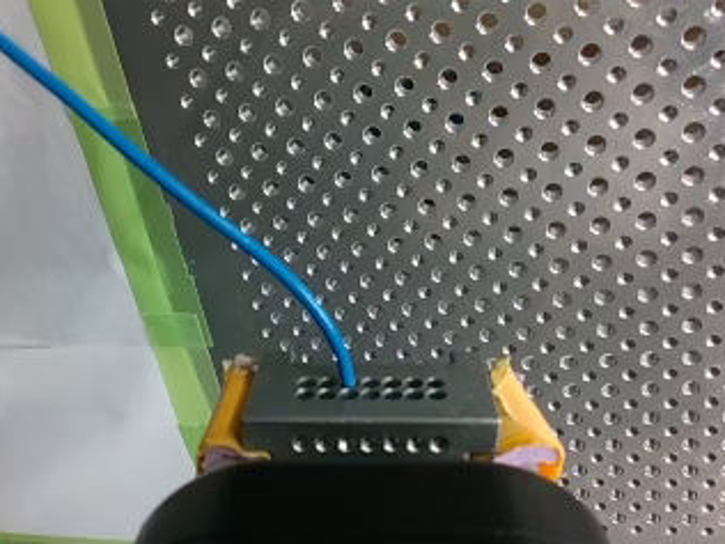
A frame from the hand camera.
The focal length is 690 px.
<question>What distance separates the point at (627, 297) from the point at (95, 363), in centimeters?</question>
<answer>34.0 centimeters</answer>
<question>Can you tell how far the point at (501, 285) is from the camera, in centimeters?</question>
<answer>36.5 centimeters</answer>
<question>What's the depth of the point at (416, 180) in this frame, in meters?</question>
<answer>0.342 meters</answer>
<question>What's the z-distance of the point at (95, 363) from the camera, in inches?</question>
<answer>18.4 inches</answer>
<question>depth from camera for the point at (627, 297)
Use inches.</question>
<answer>13.7 inches</answer>
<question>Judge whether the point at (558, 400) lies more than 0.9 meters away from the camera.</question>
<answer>no</answer>
